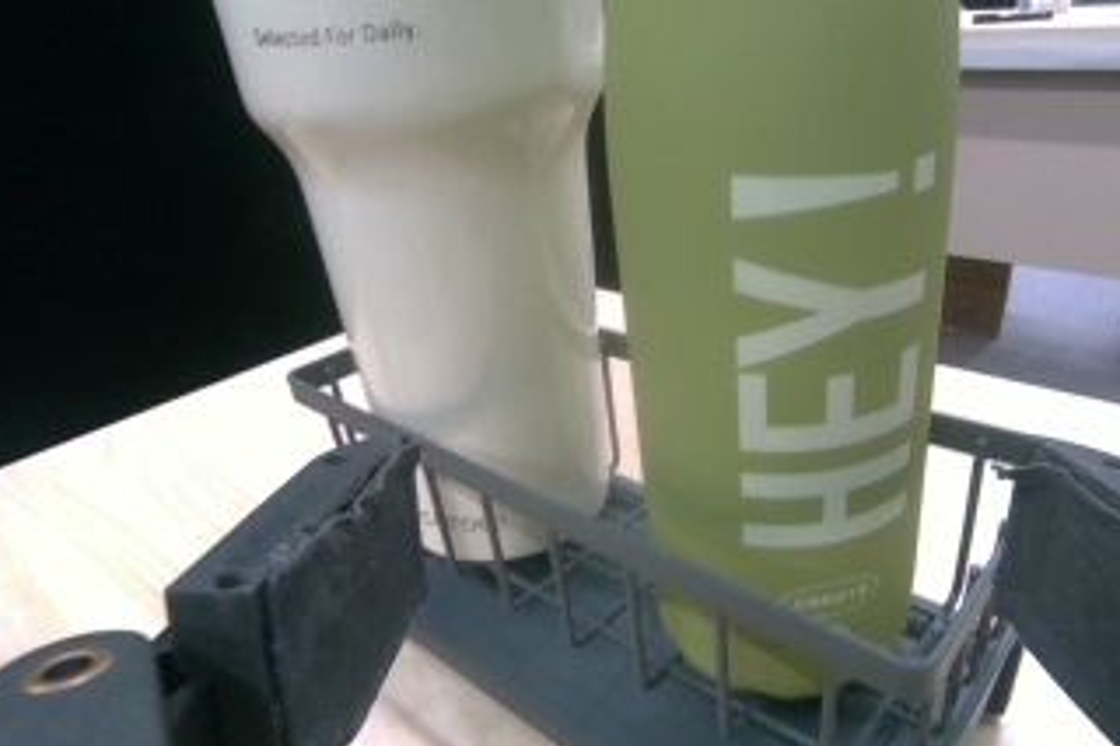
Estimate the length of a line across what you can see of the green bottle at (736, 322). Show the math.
Physical size ≈ 6.4 cm
Endpoints: (628, 322), (936, 322)
Apparent size = 936 - 628 = 308 px
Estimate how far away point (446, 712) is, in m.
0.26
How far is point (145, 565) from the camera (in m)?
0.35
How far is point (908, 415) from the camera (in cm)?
16.1
